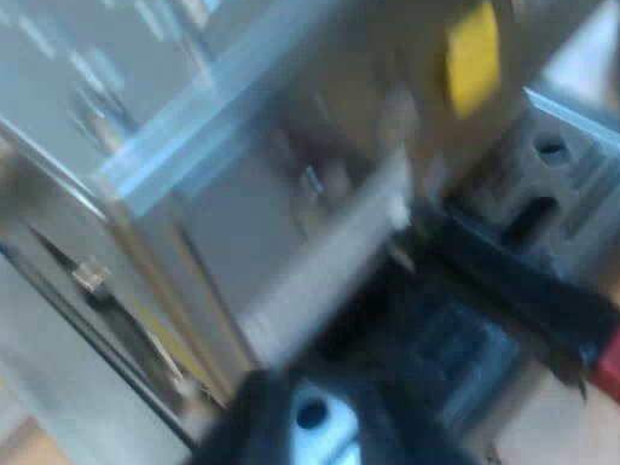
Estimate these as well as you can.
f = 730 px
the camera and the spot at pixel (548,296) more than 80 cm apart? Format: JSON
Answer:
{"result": false}
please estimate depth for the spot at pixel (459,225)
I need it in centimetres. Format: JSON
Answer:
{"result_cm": 40.1}
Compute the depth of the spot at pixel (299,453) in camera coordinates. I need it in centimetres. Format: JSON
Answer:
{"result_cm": 37.6}
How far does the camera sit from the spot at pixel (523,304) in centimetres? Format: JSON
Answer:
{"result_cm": 36.4}
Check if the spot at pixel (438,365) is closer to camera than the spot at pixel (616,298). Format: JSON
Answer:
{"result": true}
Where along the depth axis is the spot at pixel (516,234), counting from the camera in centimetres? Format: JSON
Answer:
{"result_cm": 42.6}
